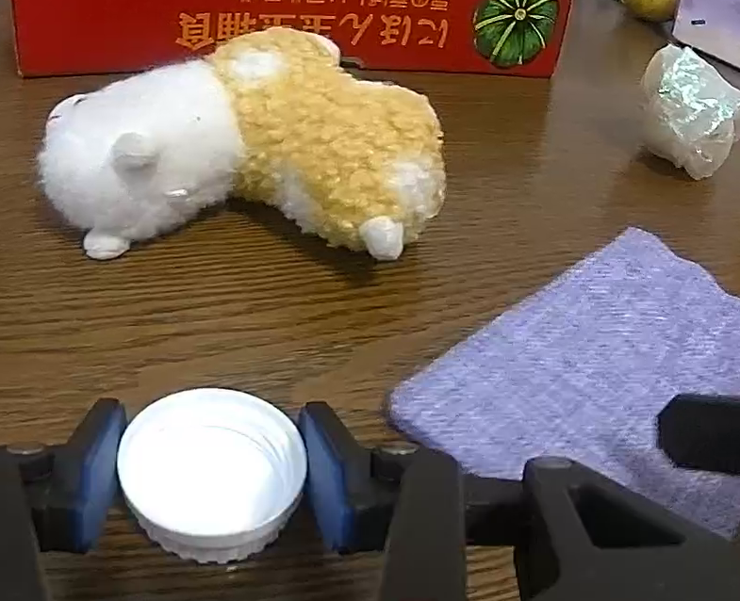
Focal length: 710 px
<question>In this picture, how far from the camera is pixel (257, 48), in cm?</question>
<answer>The camera is 23.1 cm from pixel (257, 48).</answer>
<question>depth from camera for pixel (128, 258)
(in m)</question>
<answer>About 0.218 m.</answer>
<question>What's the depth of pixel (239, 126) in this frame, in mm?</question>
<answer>Pixel (239, 126) sits about 218 mm away.</answer>
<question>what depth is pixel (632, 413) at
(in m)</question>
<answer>It's about 0.196 m away.</answer>
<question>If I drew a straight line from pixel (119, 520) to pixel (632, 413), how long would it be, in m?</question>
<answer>About 0.142 m.</answer>
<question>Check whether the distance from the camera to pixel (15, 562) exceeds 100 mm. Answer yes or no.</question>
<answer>no</answer>
